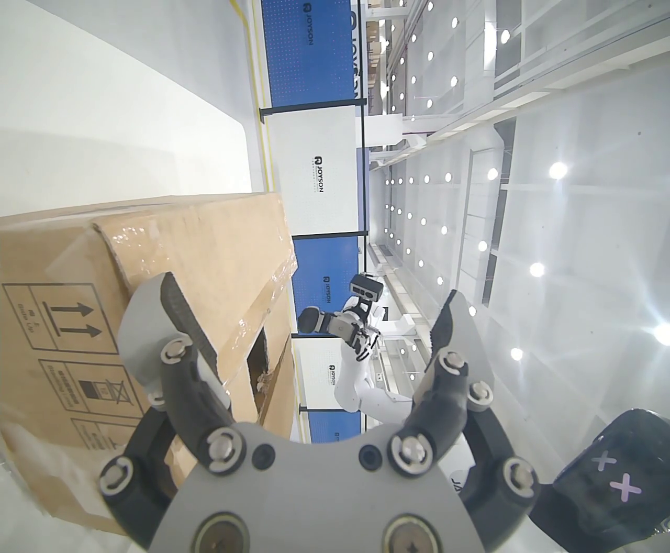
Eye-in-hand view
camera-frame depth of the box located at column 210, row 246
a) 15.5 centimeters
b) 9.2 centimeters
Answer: a
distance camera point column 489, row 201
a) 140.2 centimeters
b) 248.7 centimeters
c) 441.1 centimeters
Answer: c
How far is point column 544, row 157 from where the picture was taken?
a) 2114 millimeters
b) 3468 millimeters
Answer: b
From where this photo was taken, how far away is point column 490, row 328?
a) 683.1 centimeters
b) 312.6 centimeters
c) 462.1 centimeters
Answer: c
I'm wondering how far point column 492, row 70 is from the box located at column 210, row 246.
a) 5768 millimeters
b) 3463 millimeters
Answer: a
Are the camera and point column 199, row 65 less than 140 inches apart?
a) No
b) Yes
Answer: b
